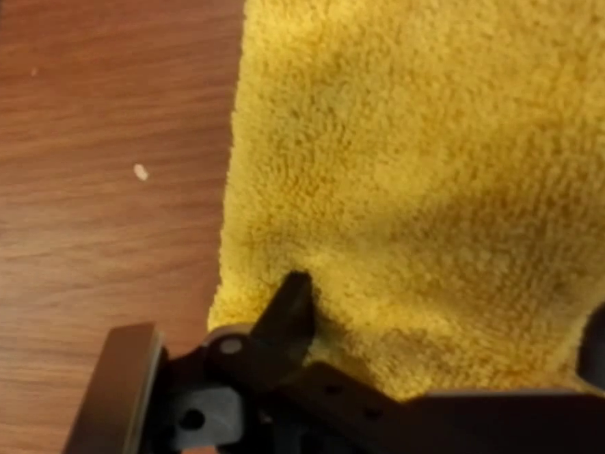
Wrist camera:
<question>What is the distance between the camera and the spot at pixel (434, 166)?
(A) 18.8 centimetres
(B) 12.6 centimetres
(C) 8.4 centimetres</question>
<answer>(B) 12.6 centimetres</answer>
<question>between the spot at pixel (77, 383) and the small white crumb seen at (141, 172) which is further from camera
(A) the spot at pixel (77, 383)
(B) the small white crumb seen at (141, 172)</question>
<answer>(A) the spot at pixel (77, 383)</answer>
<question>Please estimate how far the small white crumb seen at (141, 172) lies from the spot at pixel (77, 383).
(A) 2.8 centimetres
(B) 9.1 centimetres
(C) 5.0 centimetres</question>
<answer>(B) 9.1 centimetres</answer>
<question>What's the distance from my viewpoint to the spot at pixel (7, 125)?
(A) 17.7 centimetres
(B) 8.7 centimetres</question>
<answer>(A) 17.7 centimetres</answer>
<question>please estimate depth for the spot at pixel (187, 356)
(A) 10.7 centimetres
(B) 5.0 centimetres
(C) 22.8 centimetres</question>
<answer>(A) 10.7 centimetres</answer>
